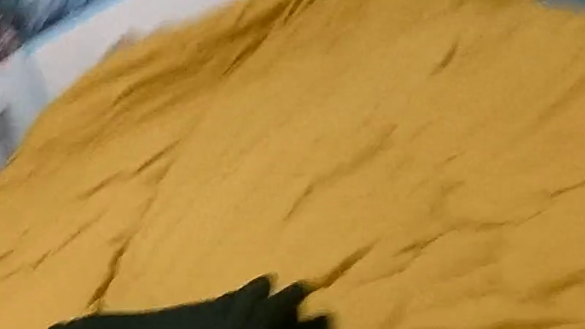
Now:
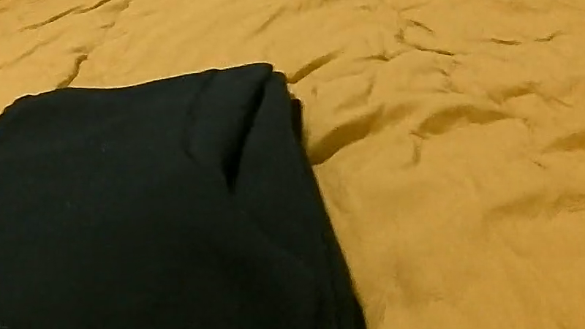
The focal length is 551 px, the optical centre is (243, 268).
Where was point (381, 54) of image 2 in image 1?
[422, 235]
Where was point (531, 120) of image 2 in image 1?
out of view
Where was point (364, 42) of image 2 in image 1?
[403, 219]
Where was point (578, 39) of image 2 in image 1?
out of view
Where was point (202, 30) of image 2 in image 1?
[239, 208]
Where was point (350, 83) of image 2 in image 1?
[390, 287]
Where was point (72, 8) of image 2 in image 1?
[116, 173]
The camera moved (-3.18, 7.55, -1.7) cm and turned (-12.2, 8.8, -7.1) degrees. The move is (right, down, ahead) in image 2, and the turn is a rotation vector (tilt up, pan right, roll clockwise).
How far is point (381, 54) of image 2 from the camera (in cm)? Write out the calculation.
Match in image 1: (422, 235)
Lens distortion: too large to triangulate
Estimated depth ~ 39.9 cm
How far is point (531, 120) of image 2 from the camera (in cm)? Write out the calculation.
Match in image 1: out of view, so can't triangulate
Estimated depth ~ 27.5 cm
